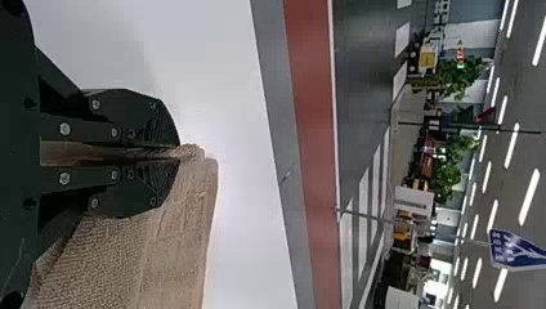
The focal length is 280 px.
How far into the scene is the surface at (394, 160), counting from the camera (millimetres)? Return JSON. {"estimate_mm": 7218}
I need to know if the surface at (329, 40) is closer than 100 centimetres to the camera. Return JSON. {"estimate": false}
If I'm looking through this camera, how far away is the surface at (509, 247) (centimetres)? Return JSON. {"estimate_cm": 253.0}
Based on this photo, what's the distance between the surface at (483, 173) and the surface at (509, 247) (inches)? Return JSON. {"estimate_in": 386.1}
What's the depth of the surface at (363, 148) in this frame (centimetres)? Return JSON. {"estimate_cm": 438.4}
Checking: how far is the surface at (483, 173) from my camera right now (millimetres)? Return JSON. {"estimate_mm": 10443}
